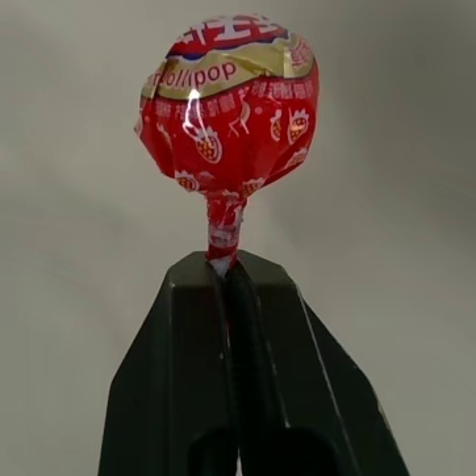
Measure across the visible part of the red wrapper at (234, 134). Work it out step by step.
Actual size ~ 2.8 cm
Opposite edges: (150, 75), (287, 172)
Apparent size = sqrt((287 - 150)**2 + (172 - 75)**2) = 168 px
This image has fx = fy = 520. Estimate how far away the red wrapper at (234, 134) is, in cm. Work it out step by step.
Distance = focal length * actual size / apparent size = 520 * 2.8 / 168 = 8.7 cm
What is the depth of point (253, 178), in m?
0.082
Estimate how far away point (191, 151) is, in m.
0.082
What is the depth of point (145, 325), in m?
0.075
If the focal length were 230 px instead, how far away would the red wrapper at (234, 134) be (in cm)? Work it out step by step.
Distance = focal length * actual size / apparent size = 230 * 2.8 / 168 = 3.8 cm
